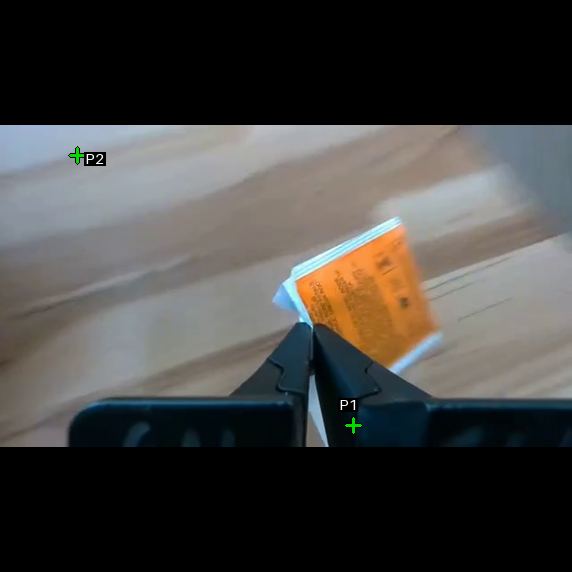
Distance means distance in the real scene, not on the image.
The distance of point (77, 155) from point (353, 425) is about 0.151 m.
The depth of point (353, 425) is 0.062 m.
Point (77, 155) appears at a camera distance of 0.124 m.
